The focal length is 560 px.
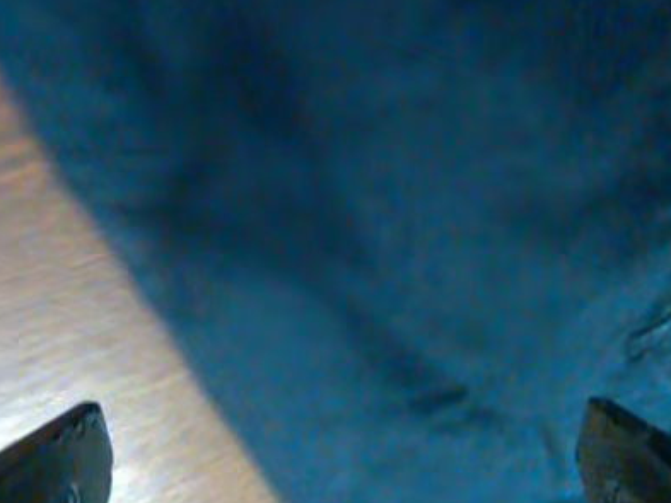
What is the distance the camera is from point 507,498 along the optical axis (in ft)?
0.63

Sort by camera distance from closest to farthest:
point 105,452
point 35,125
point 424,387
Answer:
point 105,452 → point 35,125 → point 424,387

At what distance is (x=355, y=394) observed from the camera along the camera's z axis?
6.77 inches

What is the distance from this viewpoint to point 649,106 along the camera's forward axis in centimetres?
15.5

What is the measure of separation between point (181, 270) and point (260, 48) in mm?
61

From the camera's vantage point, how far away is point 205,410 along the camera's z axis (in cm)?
16.4

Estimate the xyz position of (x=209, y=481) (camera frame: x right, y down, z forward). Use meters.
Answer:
(-0.039, 0.071, 0.173)

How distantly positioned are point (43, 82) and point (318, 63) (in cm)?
6.4

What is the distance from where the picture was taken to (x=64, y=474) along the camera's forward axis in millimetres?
82

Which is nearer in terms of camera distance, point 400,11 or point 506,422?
point 400,11

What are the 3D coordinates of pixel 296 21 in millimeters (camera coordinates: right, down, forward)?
(-9, -55, 132)

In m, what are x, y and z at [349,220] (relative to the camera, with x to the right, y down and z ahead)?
(0.004, -0.009, 0.152)

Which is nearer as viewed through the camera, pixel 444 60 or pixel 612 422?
pixel 612 422

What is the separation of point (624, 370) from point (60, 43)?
0.622 feet

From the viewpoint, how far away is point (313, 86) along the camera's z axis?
0.453 feet

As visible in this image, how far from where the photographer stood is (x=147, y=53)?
129mm

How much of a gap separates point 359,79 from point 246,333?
76 mm

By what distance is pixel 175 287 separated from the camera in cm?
15.0

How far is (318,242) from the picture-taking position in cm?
15.3

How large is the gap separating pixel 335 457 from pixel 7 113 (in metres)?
0.13

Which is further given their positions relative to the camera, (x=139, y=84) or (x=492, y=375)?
(x=492, y=375)

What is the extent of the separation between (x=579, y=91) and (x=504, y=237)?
0.05m

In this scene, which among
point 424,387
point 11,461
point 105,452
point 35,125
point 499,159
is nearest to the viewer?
point 11,461
